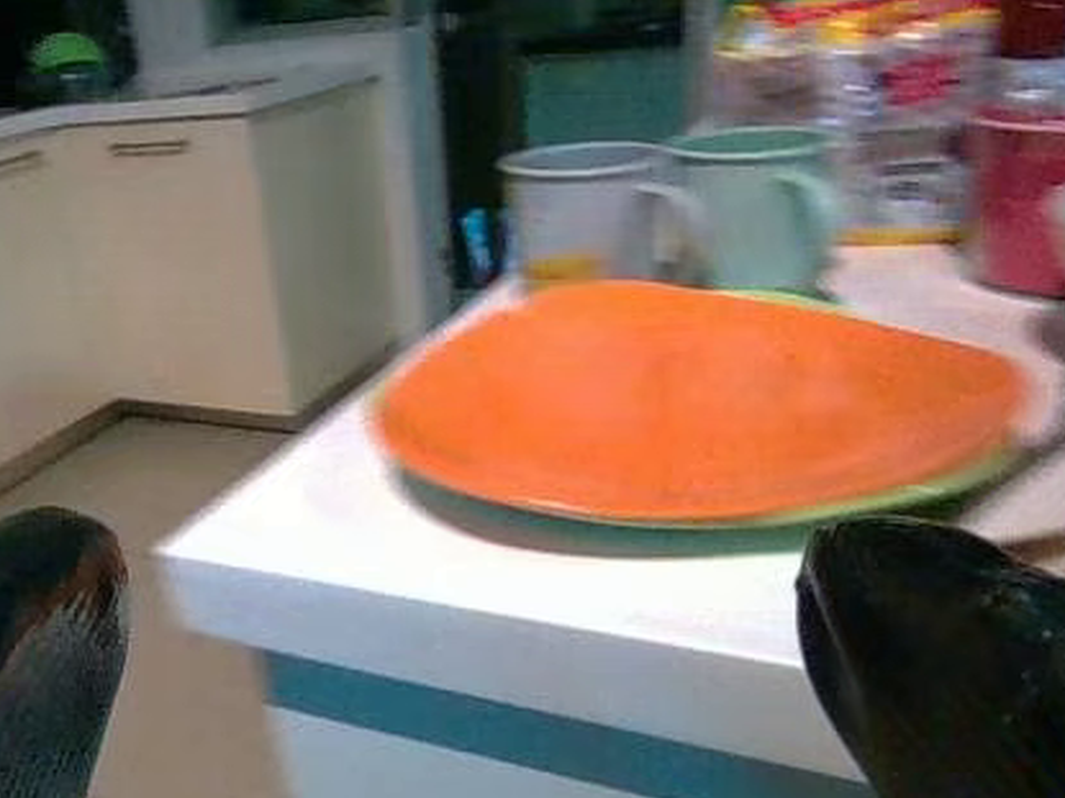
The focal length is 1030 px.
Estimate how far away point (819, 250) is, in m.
0.517
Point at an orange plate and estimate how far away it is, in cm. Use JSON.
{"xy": [632, 401], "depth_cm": 42.3}
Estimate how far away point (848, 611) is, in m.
0.091
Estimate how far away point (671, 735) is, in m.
0.300
